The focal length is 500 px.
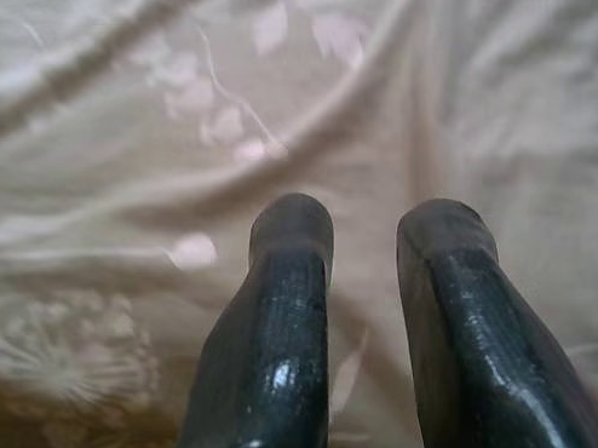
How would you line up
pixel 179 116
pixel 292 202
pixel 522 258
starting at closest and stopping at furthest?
pixel 292 202 → pixel 522 258 → pixel 179 116

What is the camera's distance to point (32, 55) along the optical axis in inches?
11.32

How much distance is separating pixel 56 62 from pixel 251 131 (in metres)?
0.123

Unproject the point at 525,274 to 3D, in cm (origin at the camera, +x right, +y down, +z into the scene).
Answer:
(11.4, 2.5, 24.0)

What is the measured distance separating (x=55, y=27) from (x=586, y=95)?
31.4 cm

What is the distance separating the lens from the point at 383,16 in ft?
0.918

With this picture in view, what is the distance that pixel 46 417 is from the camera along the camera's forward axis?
26.7cm

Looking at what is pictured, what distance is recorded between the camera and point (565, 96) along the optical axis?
10.48 inches

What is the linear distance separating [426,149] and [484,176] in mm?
34

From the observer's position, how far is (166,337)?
24.9 centimetres

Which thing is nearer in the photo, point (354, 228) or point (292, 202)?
point (292, 202)

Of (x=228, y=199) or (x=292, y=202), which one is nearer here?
(x=292, y=202)

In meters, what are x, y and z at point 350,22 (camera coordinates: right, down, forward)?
(0.030, -0.119, 0.281)

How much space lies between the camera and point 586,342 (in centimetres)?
23.3

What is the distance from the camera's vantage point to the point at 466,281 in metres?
0.066

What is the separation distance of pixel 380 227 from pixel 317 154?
0.168 feet

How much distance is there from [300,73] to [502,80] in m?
0.115

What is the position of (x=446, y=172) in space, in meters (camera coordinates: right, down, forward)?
(0.077, -0.027, 0.252)

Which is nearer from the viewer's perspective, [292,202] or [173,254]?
[292,202]

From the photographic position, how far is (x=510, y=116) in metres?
0.262

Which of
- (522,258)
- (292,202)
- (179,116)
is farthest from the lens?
(179,116)

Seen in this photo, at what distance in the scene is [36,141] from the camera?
272mm

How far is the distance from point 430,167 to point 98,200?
0.175 metres
